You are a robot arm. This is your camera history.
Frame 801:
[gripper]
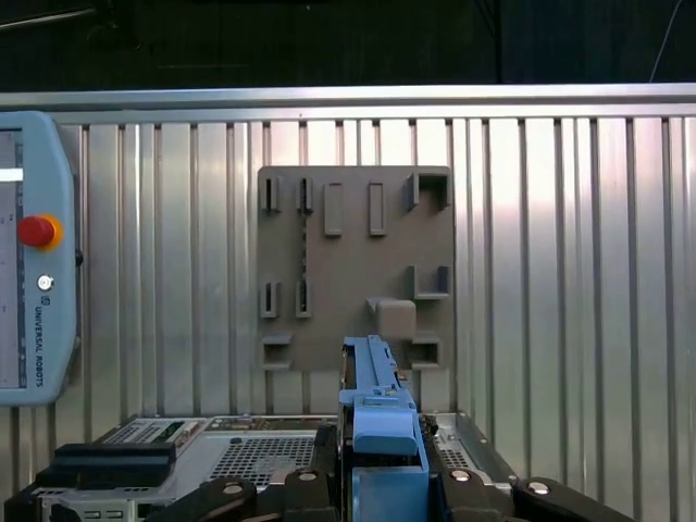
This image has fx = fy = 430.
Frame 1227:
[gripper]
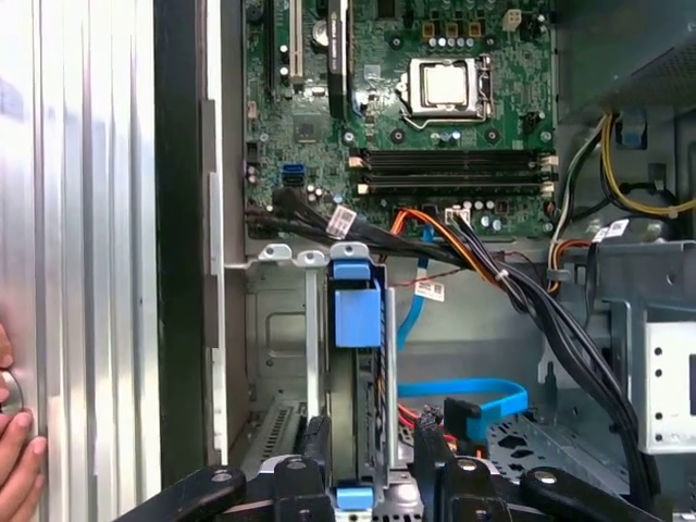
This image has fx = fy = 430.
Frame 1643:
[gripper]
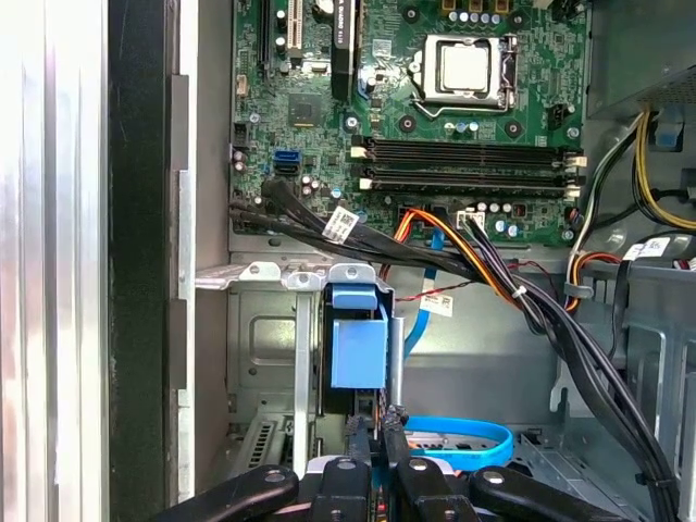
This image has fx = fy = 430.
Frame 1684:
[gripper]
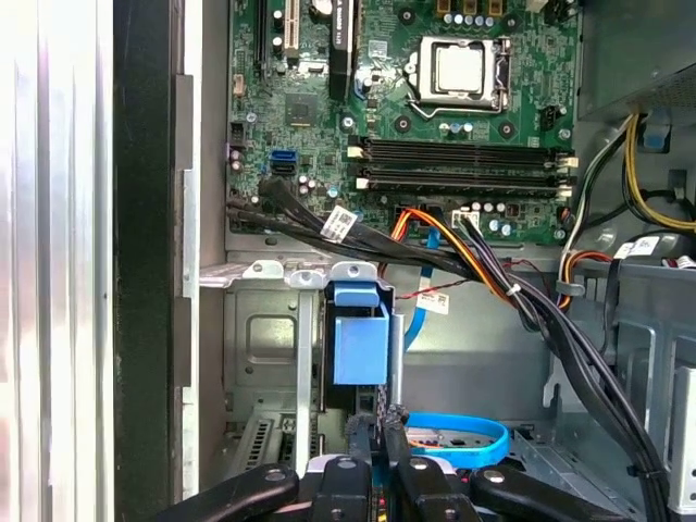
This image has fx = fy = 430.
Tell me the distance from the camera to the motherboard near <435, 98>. 11.7 inches
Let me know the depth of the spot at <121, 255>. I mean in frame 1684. 5.6 inches
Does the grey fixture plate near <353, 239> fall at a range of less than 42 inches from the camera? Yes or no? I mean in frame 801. yes
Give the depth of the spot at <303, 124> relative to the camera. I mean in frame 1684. 11.6 inches
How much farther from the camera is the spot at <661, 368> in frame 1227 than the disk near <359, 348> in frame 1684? 1.2 inches
